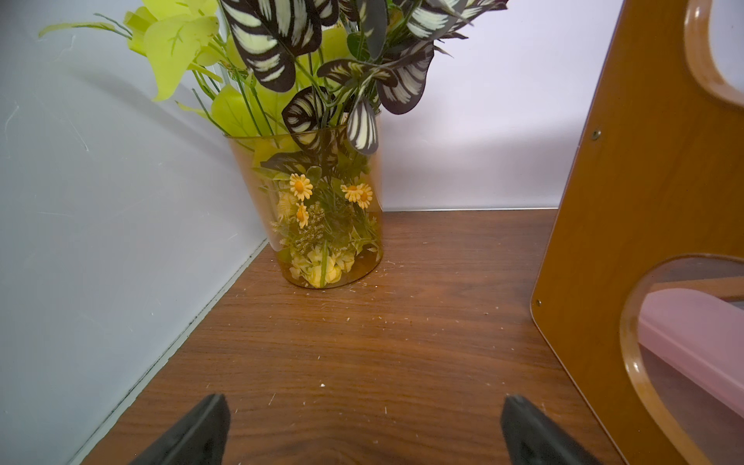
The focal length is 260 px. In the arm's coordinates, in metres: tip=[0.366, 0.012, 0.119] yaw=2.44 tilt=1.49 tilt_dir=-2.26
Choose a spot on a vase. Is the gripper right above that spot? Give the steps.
Vase: at (326, 225)
Where the gripper would land: below the picture
Gap right in the picture ≈ -0.053 m
Gap up in the picture ≈ 0.200 m
Picture right, in the arm's axes = (cos(yaw), sin(yaw)) = (cos(2.44), sin(2.44)) = (-0.764, 0.645)
Picture up, in the arm's axes = (-sin(yaw), cos(yaw)) = (-0.645, -0.764)
Move = gap right · picture right + gap up · picture up = -0.053 · (-0.764, 0.645) + 0.200 · (-0.645, -0.764) = (-0.089, -0.187) m
Target = tip + move = (0.366, 0.012) + (-0.089, -0.187) = (0.277, -0.175) m
Length of the move = √((-0.089)² + (-0.187)²) = 0.207 m
Lined up (within 0.02 m)? 0.207 ≥ 0.02, so no
